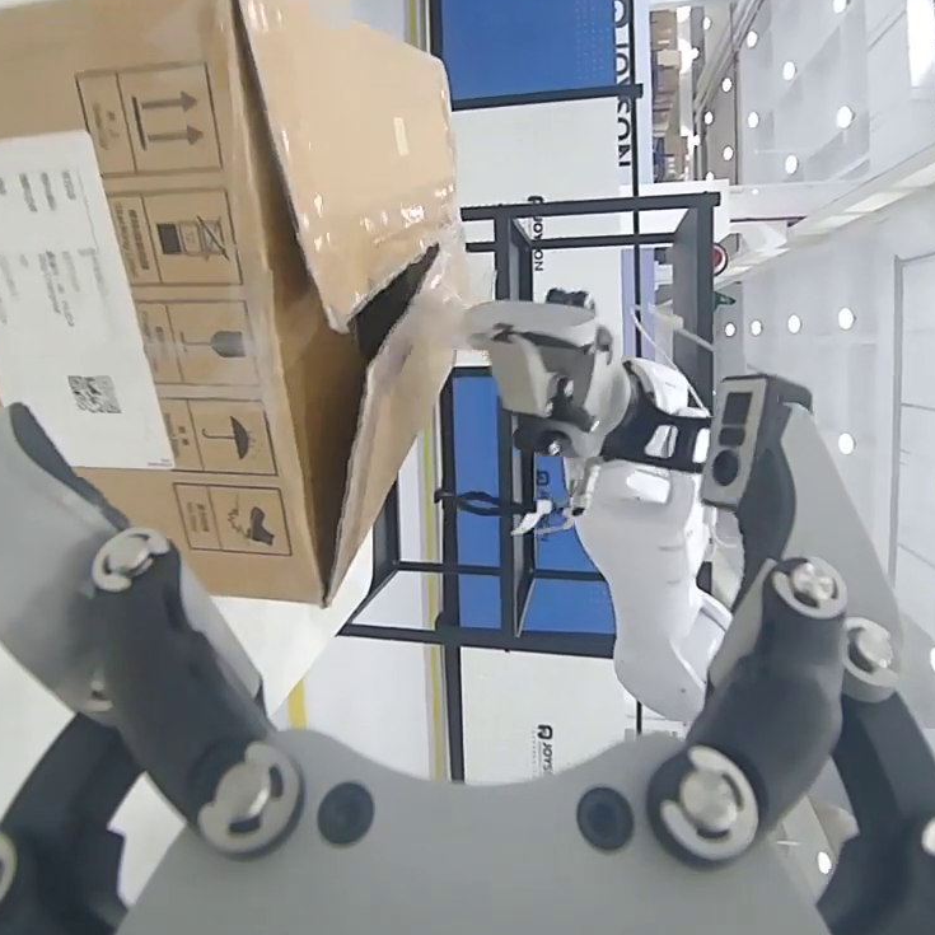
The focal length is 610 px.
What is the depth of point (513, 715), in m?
3.326
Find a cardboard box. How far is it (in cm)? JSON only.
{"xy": [176, 223], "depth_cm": 19.8}
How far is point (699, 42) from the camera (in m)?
4.901
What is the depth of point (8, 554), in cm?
7.9
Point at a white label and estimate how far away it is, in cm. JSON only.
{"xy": [23, 209], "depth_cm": 20.6}
